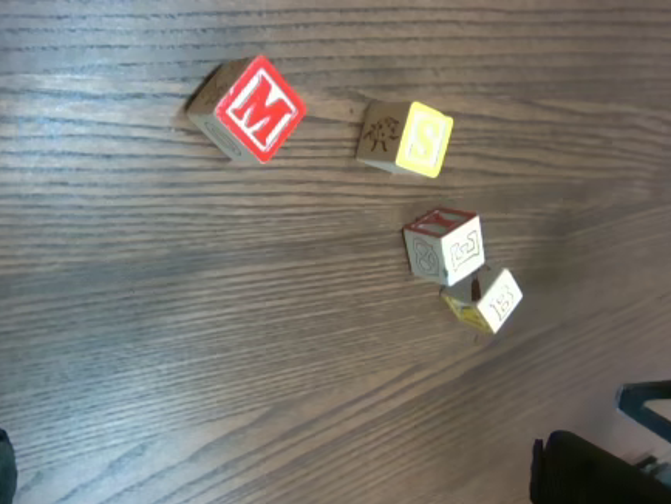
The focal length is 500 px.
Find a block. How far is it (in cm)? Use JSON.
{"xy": [246, 108], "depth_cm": 19.0}
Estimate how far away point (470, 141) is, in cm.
29.4
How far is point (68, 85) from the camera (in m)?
0.19
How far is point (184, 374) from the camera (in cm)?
24.3
